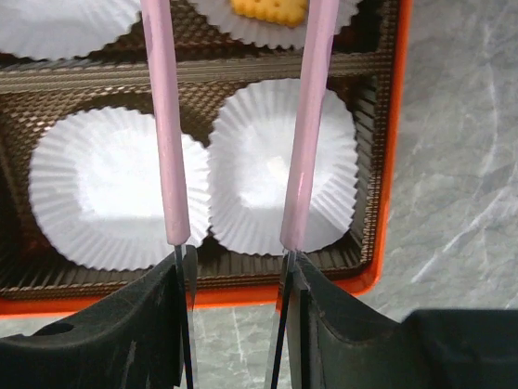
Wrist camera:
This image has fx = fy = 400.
To line the pleated white paper cup at x=94, y=188 up with the gripper, the robot's other arm would have to move it in this image to the right.
To line up with the orange cookie at x=272, y=2, the gripper should sidestep right.
The answer for where the pleated white paper cup at x=94, y=188 is vertically in the image relative to the orange cookie at x=272, y=2 is down.
